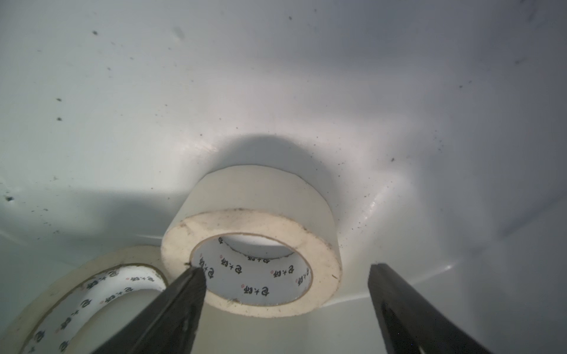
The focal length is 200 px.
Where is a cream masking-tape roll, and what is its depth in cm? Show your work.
Position in the image: (252, 229)
Edge pixels: (170, 225), (339, 256)
Size in the image = √((339 - 170)² + (256 - 225)²) = 172 px
Actual size ≈ 9.6 cm
Distance = focal length · actual size / size in the image = 200 · 9.6 / 172 = 11.2 cm
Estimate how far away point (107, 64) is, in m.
0.102
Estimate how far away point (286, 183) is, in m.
0.118
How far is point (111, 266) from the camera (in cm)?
16.1
